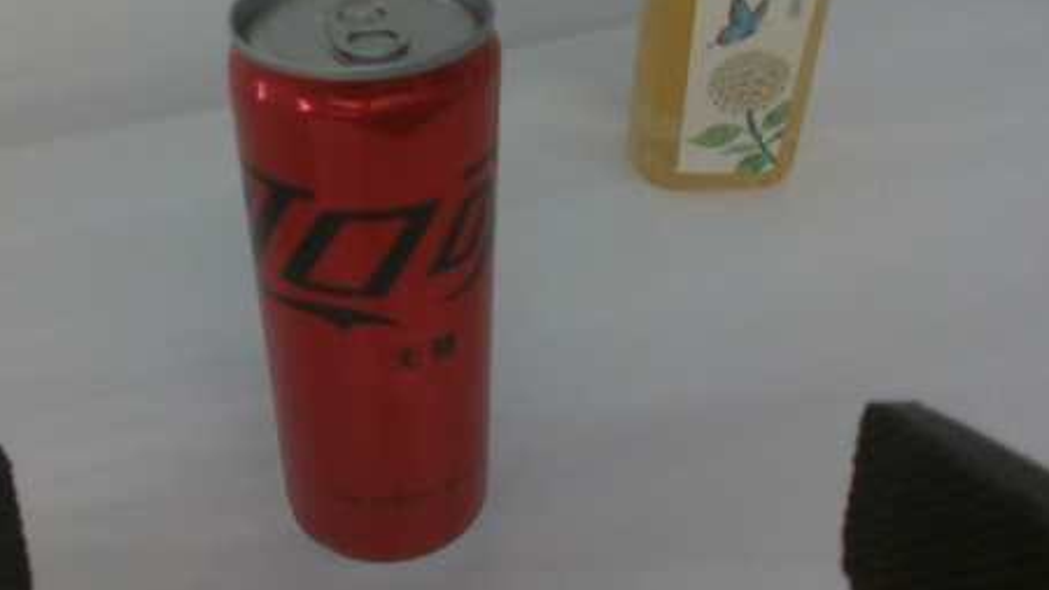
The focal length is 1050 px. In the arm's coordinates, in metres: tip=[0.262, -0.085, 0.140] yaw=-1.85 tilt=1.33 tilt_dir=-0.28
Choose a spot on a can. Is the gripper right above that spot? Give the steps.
Can: at (360, 292)
Spot straight below the gripper: below the picture
Offset right in the picture ≈ -0.011 m
Offset up in the picture ≈ 0.095 m
Picture right, in the arm's axes = (cos(yaw), sin(yaw)) = (cos(-1.85), sin(-1.85)) = (-0.276, -0.961)
Picture up, in the arm's axes = (-sin(yaw), cos(yaw)) = (0.961, -0.276)
Move = offset right · picture right + offset up · picture up = -0.011 · (-0.276, -0.961) + 0.095 · (0.961, -0.276) = (0.094, -0.016) m
New position = tip + move = (0.262, -0.085) + (0.094, -0.016) = (0.356, -0.101) m
Distance to move = √(0.094² + (-0.016)²) = 0.095 m
Lined up (within 0.02 m)? 0.095 ≥ 0.02, so no
